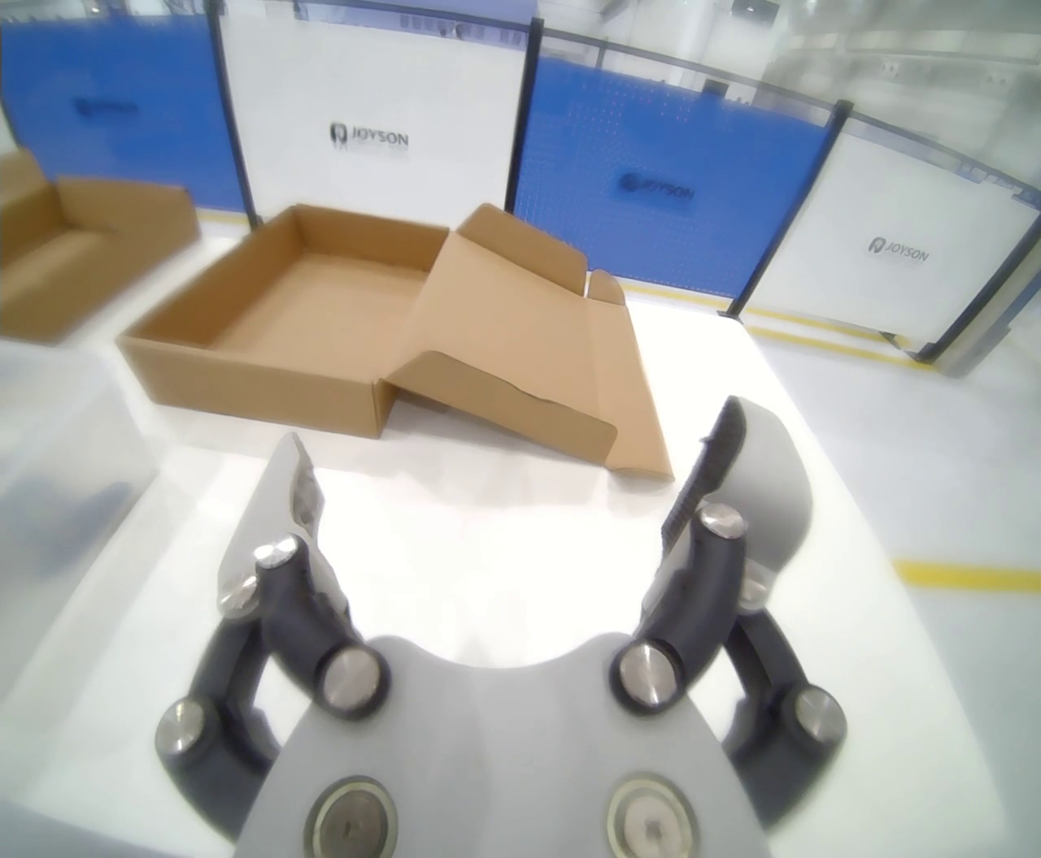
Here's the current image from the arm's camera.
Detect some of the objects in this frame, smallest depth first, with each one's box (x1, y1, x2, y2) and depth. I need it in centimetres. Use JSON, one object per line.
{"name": "open brown cardboard box", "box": [120, 206, 672, 479], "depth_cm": 44.2}
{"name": "white partition panel", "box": [222, 16, 525, 227], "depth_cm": 192.8}
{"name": "blue partition panel", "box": [515, 58, 825, 298], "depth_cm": 203.1}
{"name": "white partition panel", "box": [751, 128, 1039, 347], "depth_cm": 219.1}

